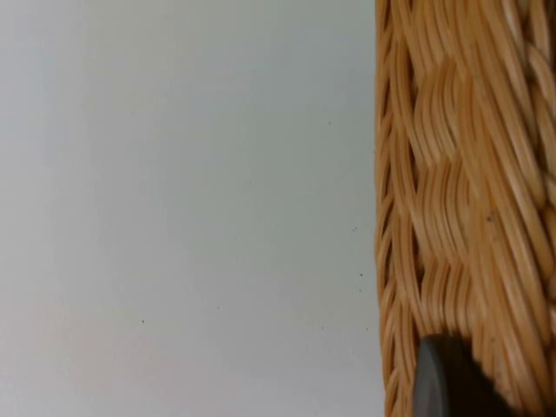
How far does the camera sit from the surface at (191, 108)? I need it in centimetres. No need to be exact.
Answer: About 28 centimetres
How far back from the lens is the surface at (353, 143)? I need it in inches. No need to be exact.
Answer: About 12 inches
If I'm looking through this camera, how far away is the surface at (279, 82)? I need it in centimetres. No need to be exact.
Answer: About 29 centimetres
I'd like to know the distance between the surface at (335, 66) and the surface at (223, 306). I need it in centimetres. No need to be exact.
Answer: About 14 centimetres
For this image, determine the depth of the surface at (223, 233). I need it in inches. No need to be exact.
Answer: About 11 inches
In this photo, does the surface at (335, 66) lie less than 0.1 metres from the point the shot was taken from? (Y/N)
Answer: N
